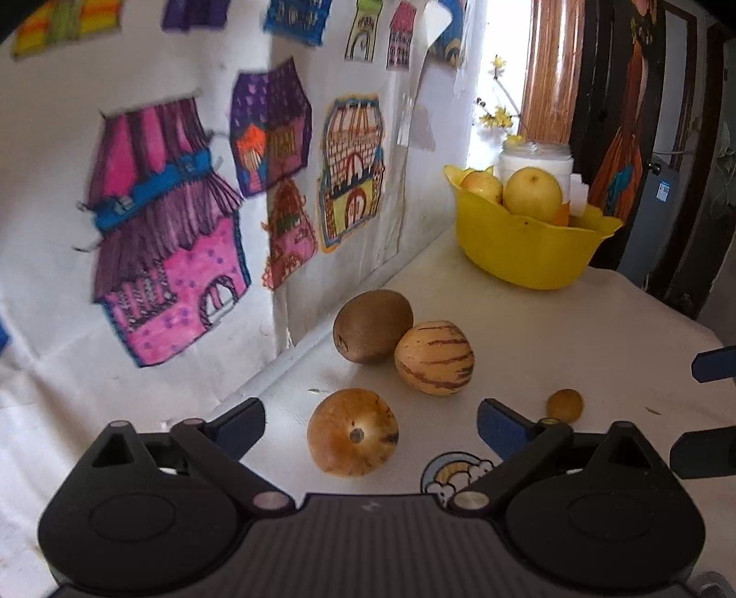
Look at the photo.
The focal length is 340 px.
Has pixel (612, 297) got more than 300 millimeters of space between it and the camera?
yes
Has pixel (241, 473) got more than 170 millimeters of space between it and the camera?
no
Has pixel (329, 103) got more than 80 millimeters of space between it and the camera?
yes
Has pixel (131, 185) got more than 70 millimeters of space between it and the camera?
yes
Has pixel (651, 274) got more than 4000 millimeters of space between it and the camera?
no
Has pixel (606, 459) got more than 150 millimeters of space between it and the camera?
no
